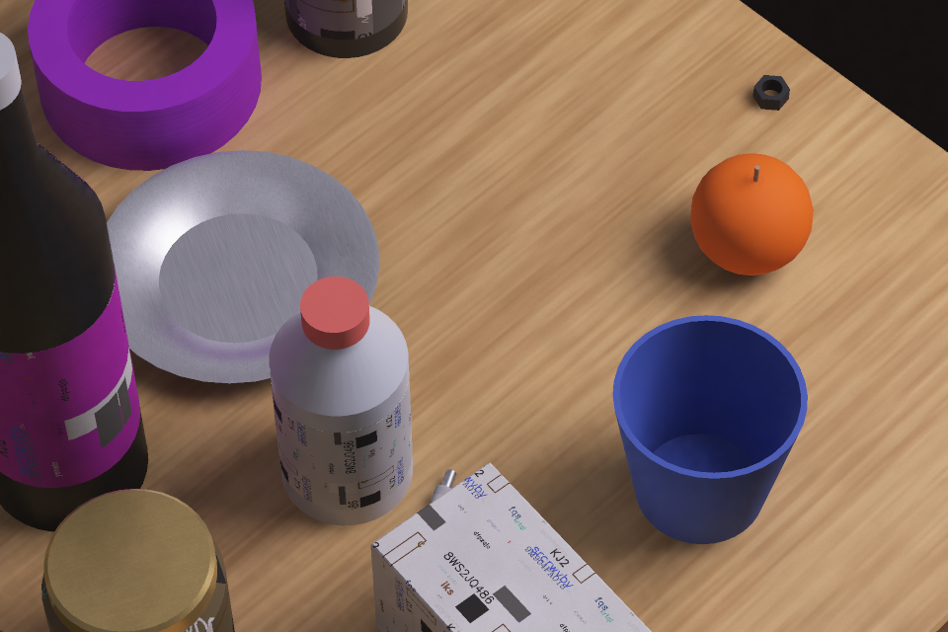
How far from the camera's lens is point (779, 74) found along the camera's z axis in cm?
153.4

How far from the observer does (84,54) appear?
153.7 centimetres

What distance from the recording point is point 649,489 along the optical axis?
4.403 feet

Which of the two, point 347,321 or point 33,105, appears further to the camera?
point 33,105

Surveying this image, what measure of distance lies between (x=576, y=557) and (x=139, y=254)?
0.305m

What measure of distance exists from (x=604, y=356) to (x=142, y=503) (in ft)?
0.877

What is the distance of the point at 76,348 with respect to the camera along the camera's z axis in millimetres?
1267

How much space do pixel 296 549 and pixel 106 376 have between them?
0.446 feet

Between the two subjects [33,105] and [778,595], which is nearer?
[778,595]

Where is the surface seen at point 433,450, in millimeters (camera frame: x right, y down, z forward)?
(-20, 64, 1404)

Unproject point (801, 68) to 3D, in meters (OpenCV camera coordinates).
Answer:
(0.170, -0.129, 1.536)

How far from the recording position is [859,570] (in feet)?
4.482

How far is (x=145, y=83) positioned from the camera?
1471mm

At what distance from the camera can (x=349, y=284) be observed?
129.2cm

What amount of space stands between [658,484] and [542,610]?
0.095 metres

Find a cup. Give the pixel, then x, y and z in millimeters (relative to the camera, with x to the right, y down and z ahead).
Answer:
(707, 423), at (111, 51, 1398)

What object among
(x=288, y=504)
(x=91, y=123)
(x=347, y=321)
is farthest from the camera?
(x=91, y=123)

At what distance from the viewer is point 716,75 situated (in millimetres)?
1534

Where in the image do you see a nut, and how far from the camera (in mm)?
(774, 86), 1525 mm
